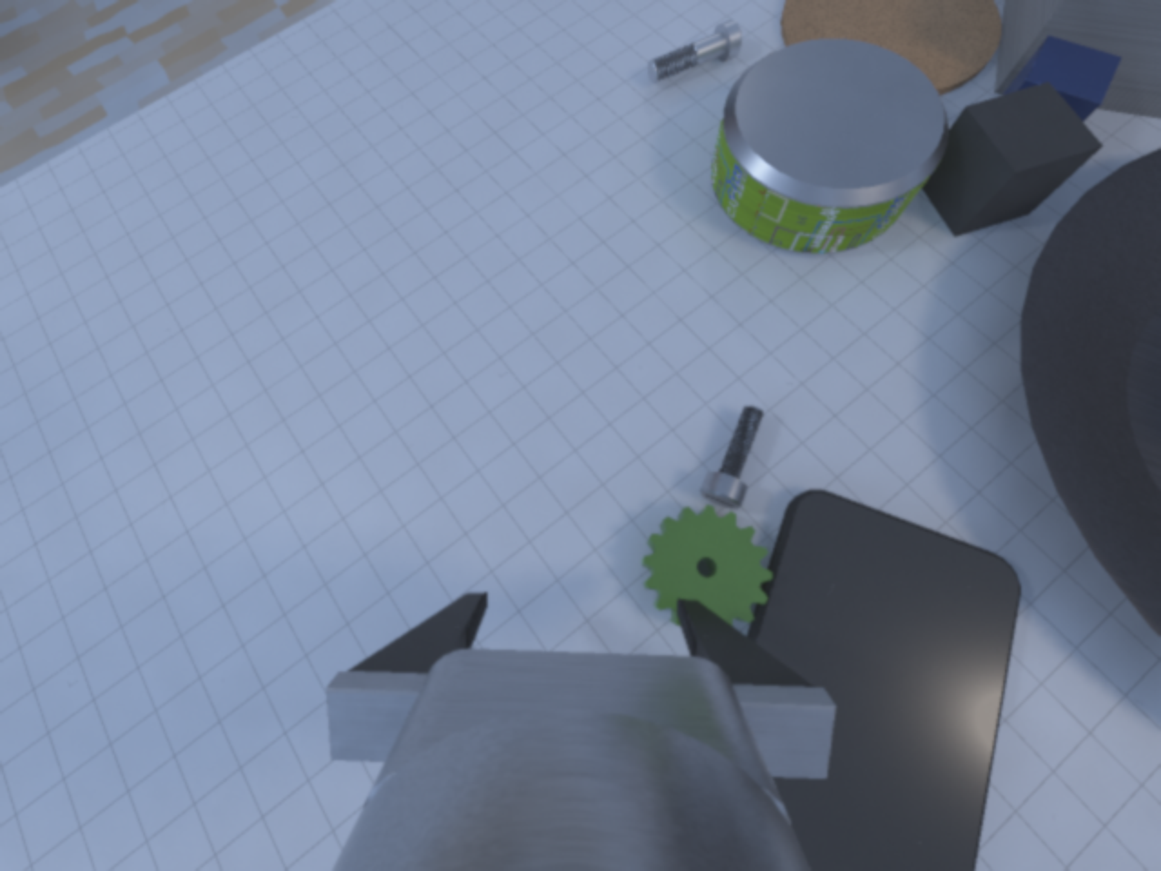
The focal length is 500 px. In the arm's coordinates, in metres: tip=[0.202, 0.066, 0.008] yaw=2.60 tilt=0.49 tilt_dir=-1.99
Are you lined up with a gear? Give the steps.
Gear: at (724, 565)
Going straight down, the gripper lands at: (588, 601)
Offset right in the image ≈ 0.045 m
Offset up in the image ≈ 0.012 m
Image right, in the arm's axes = (cos(yaw), sin(yaw)) = (cos(2.60), sin(2.60)) = (-0.857, 0.516)
Image up, in the arm's axes = (-sin(yaw), cos(yaw)) = (-0.516, -0.857)
Move = offset right · image right + offset up · image up = 0.045 · (-0.857, 0.516) + 0.012 · (-0.516, -0.857) = (-0.045, 0.013) m
Target = tip + move = (0.202, 0.066) + (-0.045, 0.013) = (0.157, 0.079) m
Distance to move = √((-0.045)² + 0.013²) = 0.047 m
Lined up (within 0.02 m)? 0.047 ≥ 0.02, so no
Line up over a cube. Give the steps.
Cube: at (1007, 158)
Going straight down, the gripper lands at: (588, 601)
Offset right in the image ≈ 0.151 m
Offset up in the image ≈ 0.157 m
Image right, in the arm's axes = (cos(yaw), sin(yaw)) = (cos(2.60), sin(2.60)) = (-0.857, 0.516)
Image up, in the arm's axes = (-sin(yaw), cos(yaw)) = (-0.516, -0.857)
Move = offset right · image right + offset up · image up = 0.151 · (-0.857, 0.516) + 0.157 · (-0.516, -0.857) = (-0.210, -0.057) m
Target = tip + move = (0.202, 0.066) + (-0.210, -0.057) = (-0.008, 0.009) m
Distance to move = √((-0.210)² + (-0.057)²) = 0.218 m
Lined up already (within 0.02 m)? 0.218 ≥ 0.02, so no
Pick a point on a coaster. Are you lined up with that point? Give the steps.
Coaster: at (906, 29)
Going straight down, the gripper lands at: (588, 601)
Offset right in the image ≈ 0.149 m
Offset up in the image ≈ 0.270 m
Image right, in the arm's axes = (cos(yaw), sin(yaw)) = (cos(2.60), sin(2.60)) = (-0.857, 0.516)
Image up, in the arm's axes = (-sin(yaw), cos(yaw)) = (-0.516, -0.857)
Move = offset right · image right + offset up · image up = 0.149 · (-0.857, 0.516) + 0.270 · (-0.516, -0.857) = (-0.267, -0.155) m
Target = tip + move = (0.202, 0.066) + (-0.267, -0.155) = (-0.065, -0.089) m
Distance to move = √((-0.267)² + (-0.155)²) = 0.309 m
Lined up (within 0.02 m)? 0.309 ≥ 0.02, so no
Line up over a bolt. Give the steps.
Bolt: at (728, 481)
Going straight down, the gripper lands at: (588, 601)
Offset right in the image ≈ 0.048 m
Offset up in the image ≈ 0.041 m
Image right, in the arm's axes = (cos(yaw), sin(yaw)) = (cos(2.60), sin(2.60)) = (-0.857, 0.516)
Image up, in the arm's axes = (-sin(yaw), cos(yaw)) = (-0.516, -0.857)
Move = offset right · image right + offset up · image up = 0.048 · (-0.857, 0.516) + 0.041 · (-0.516, -0.857) = (-0.062, -0.010) m
Target = tip + move = (0.202, 0.066) + (-0.062, -0.010) = (0.140, 0.056) m
Distance to move = √((-0.062)² + (-0.010)²) = 0.063 m
Lined up already (within 0.02 m)? 0.063 ≥ 0.02, so no
